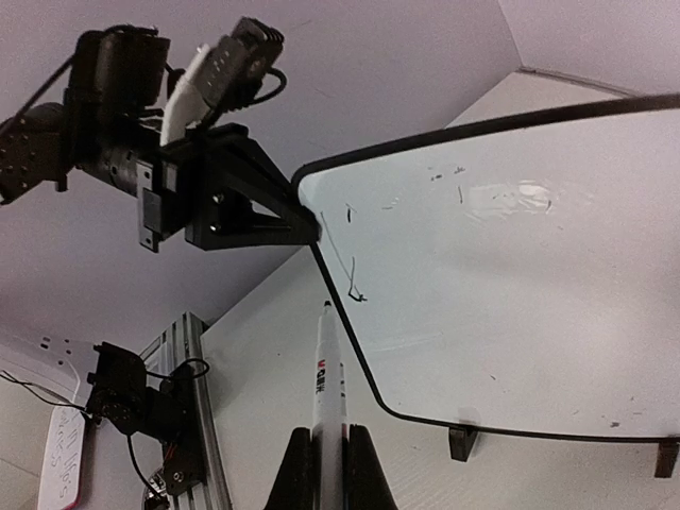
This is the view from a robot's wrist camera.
Estimate the distance from the camera to point <390, 404>. [cm] Roughly is fine. Use a full sentence. Answer: The distance between the lens and point <390, 404> is 28 centimeters.
Quick one: depth of point <349, 473> (cm)? Roughly is fine. Use a full sentence. Answer: Point <349, 473> is at a depth of 7 centimeters.
Quick one: depth of point <444, 423> (cm)? Roughly is fine. Use a full sentence. Answer: Point <444, 423> has a depth from the camera of 25 centimeters.
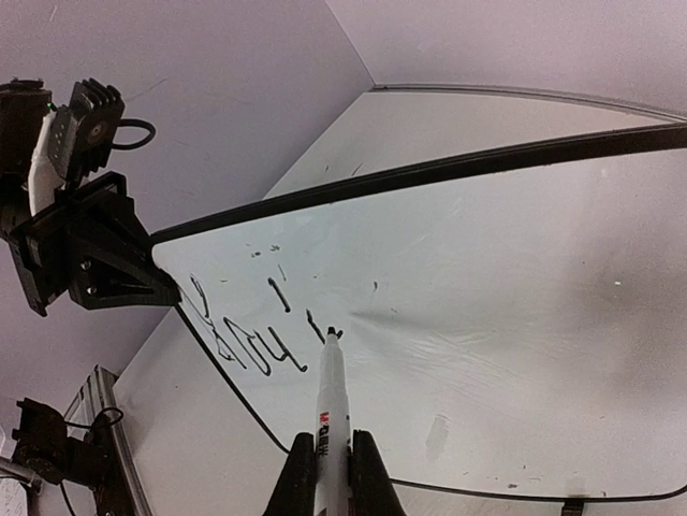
Estimate the distance from the camera to point <319, 481>. [cm] Roughly is fine. Use a full sentence. Answer: The distance between the lens and point <319, 481> is 8 centimeters.
Quick one: depth of point <279, 393> (cm)? Roughly is fine. Use a full sentence. Answer: Point <279, 393> is at a depth of 22 centimeters.
Quick one: depth of point <573, 290> (cm)? Roughly is fine. Use a full sentence. Answer: Point <573, 290> has a depth from the camera of 10 centimeters.
